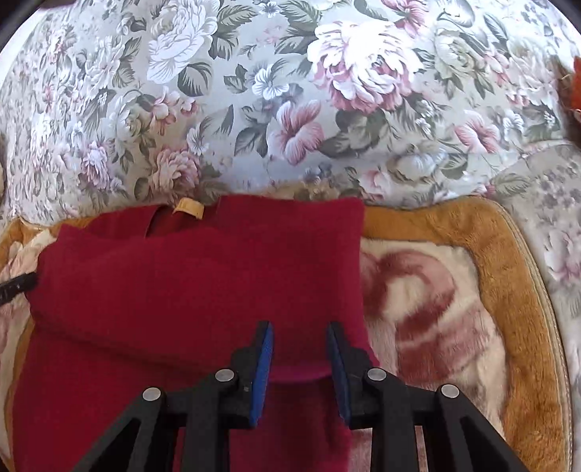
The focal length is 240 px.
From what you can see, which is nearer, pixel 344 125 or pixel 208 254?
pixel 208 254

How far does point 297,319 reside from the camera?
13.4 cm

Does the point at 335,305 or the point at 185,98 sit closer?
the point at 335,305

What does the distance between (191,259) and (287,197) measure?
0.14 metres

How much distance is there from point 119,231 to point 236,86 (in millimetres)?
225

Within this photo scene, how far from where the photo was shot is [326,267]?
15.7 centimetres

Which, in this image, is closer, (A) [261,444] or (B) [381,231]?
(A) [261,444]

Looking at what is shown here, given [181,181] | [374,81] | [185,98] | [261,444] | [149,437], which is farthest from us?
[181,181]

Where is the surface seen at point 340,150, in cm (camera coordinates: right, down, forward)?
(5.0, -8.8, 23.6)

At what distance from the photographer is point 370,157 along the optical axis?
0.23 m

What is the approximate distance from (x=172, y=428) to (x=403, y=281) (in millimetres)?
182

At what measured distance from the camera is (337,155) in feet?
0.79

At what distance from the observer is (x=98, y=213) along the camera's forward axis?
0.32 m

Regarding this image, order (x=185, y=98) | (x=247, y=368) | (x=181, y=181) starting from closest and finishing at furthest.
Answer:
(x=247, y=368) < (x=185, y=98) < (x=181, y=181)

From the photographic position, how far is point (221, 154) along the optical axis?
254 mm

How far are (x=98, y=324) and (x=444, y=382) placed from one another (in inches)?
10.37

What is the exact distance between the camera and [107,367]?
5.04 inches

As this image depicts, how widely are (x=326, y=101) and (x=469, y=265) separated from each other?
0.687 ft

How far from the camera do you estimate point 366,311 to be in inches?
6.55

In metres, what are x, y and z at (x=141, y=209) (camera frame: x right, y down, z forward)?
(-0.201, -0.041, 0.286)

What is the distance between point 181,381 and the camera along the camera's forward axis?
125 millimetres

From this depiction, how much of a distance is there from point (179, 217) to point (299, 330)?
201 mm

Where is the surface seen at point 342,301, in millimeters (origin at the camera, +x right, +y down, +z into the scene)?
(31, 38, 139)
